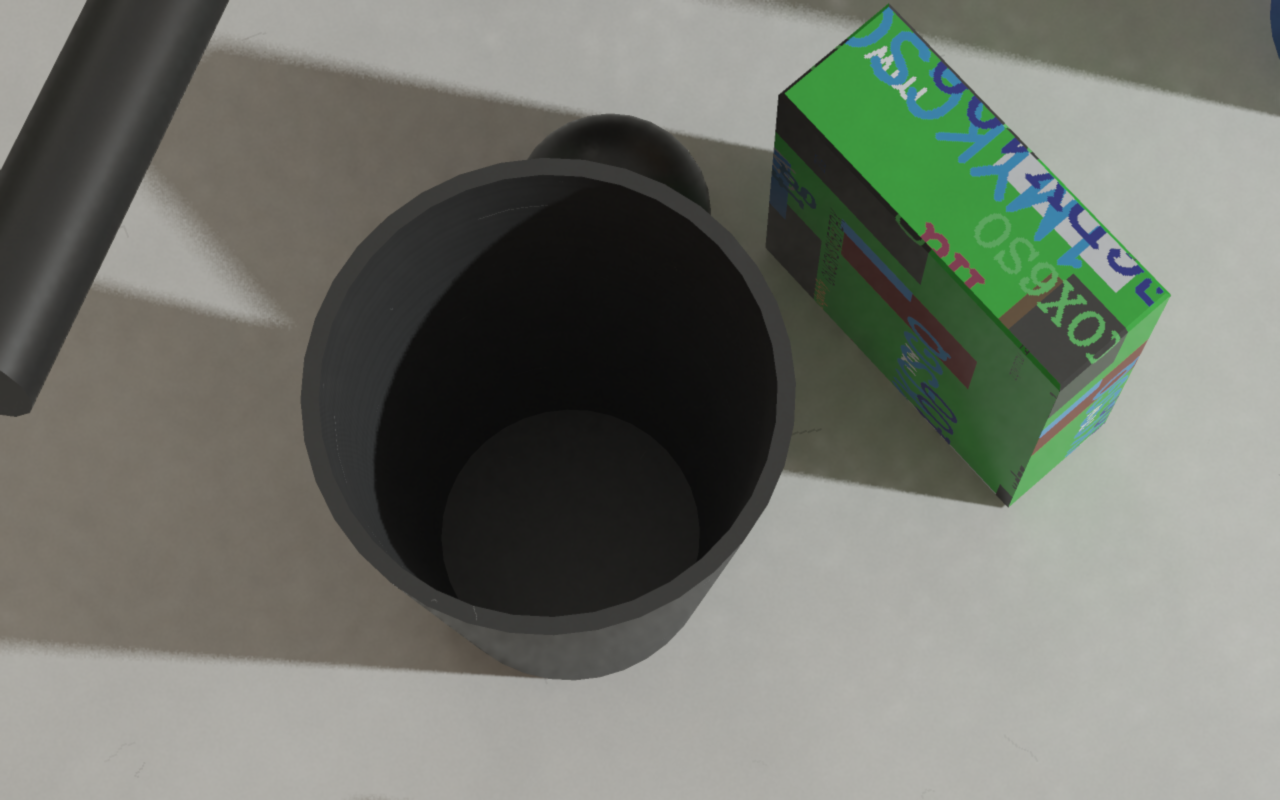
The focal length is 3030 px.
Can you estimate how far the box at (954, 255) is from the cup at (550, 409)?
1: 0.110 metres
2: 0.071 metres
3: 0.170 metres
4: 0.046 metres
1: 0.110 metres
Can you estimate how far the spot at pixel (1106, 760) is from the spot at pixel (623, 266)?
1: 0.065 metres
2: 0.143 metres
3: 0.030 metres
2: 0.143 metres
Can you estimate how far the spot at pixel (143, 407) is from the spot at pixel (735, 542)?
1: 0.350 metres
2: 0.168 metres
2: 0.168 metres
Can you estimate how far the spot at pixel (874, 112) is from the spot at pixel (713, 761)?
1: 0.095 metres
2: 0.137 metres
2: 0.137 metres
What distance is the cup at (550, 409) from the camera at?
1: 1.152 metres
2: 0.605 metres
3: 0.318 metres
2: 0.605 metres
